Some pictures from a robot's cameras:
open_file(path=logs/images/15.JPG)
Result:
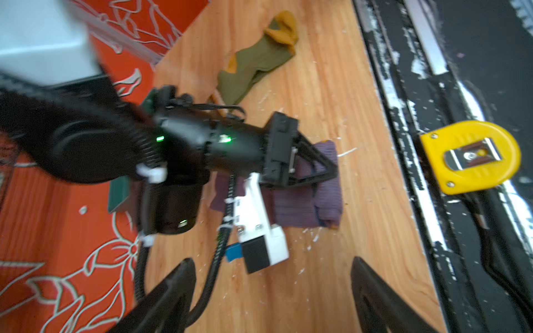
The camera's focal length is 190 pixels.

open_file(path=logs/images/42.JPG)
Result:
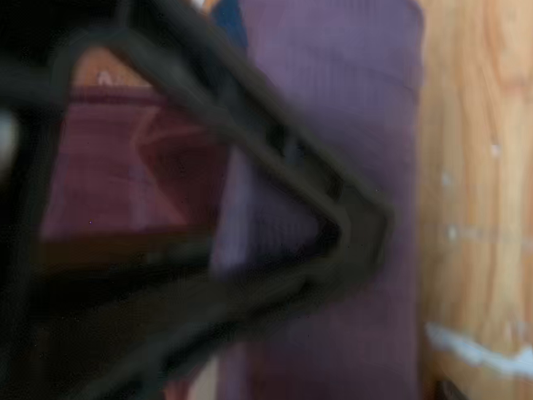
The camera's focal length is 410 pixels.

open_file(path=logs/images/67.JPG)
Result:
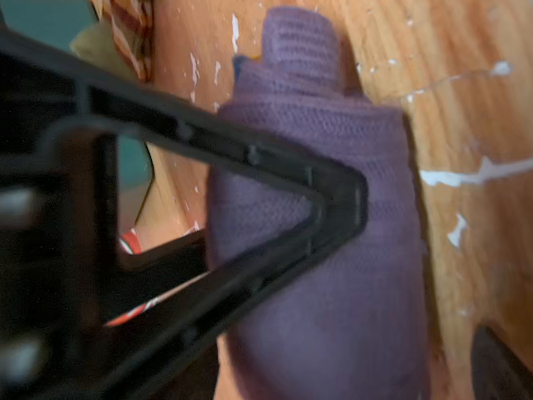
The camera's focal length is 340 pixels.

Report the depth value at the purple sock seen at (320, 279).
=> 8.8 centimeters
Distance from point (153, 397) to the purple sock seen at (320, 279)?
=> 4.0 centimeters
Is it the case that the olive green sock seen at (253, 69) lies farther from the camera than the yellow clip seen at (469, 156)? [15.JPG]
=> yes
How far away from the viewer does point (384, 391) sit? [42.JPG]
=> 8.2 centimeters
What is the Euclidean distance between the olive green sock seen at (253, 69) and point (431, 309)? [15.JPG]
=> 38.8 centimeters
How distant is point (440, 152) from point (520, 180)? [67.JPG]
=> 2.2 centimeters
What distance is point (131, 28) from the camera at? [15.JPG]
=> 68.0 centimeters
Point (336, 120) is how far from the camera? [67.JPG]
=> 8.2 centimeters
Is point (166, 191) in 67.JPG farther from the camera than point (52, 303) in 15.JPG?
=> no
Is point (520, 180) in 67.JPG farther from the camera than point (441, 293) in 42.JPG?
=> no
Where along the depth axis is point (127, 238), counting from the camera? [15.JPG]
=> 58.5 centimeters
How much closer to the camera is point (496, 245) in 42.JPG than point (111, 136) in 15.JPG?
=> 3.3 centimeters
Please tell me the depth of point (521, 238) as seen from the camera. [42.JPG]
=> 8.5 centimeters
